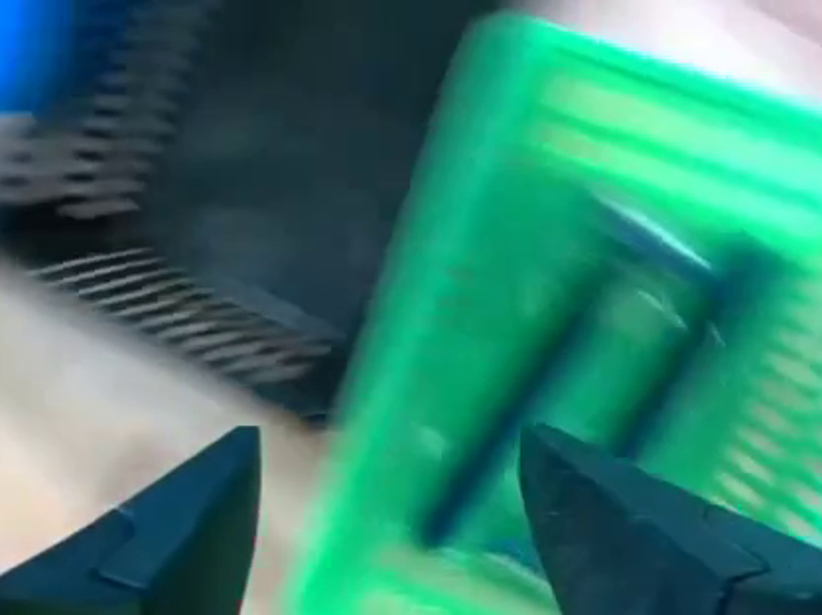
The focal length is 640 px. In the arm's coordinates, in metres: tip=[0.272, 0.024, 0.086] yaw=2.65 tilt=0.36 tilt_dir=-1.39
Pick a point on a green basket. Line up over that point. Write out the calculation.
Green basket: at (643, 296)
Where the gripper would land: (451, 395)
Error right in the picture ≈ 0.055 m
Error up in the picture ≈ 0.031 m
Picture right, in the arm's axes = (cos(yaw), sin(yaw)) = (cos(2.65), sin(2.65)) = (-0.882, 0.472)
Picture up, in the arm's axes = (-sin(yaw), cos(yaw)) = (-0.472, -0.882)
Move = error right × picture right + error up × picture up = 0.055 × (-0.882, 0.472) + 0.031 × (-0.472, -0.882) = (-0.063, -0.001) m
Goal = tip + move = (0.272, 0.024) + (-0.063, -0.001) = (0.209, 0.023) m
Distance to move = √((-0.063)² + (-0.001)²) = 0.063 m
Lined up before moving (within 0.02 m)? 0.063 ≥ 0.02, so no
